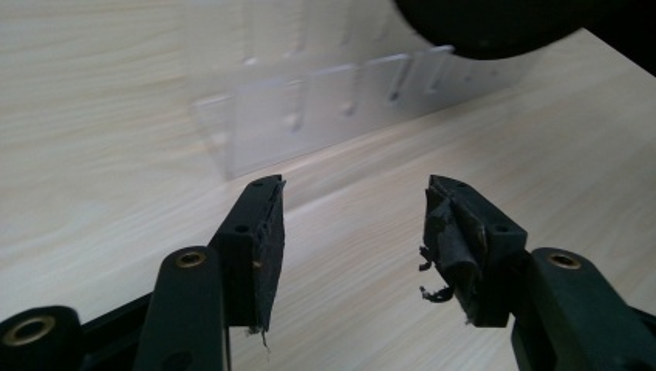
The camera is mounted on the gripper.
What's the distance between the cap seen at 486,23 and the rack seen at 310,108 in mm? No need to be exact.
115
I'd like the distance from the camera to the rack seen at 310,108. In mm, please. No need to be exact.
180
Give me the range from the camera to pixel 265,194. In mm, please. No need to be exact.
93
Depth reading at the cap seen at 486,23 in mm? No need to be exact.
193
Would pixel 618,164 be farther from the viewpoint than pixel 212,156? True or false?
true
